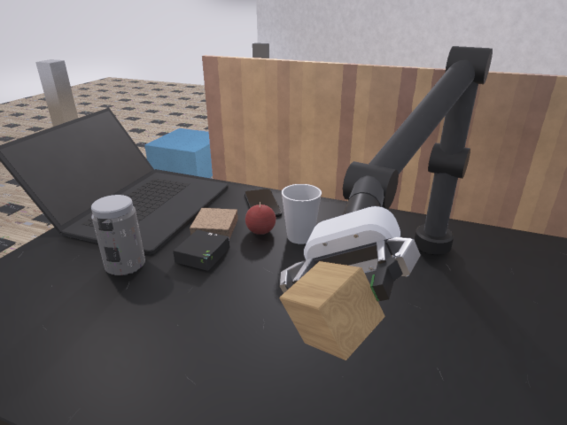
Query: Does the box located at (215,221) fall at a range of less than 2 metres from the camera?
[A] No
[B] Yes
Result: B
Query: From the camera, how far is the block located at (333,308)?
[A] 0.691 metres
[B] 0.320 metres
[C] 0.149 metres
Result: B
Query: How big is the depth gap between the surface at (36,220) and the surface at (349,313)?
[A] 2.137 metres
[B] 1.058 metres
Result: A
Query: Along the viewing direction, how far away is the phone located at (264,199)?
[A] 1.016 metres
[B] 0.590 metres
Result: A
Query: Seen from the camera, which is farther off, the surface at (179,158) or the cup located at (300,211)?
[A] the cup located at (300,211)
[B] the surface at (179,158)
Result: B
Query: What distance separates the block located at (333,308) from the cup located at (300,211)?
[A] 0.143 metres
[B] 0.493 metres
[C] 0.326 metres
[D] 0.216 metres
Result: B
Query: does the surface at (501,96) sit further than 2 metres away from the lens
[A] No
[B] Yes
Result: A
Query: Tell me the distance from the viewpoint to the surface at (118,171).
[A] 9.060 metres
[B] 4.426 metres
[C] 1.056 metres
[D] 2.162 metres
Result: C
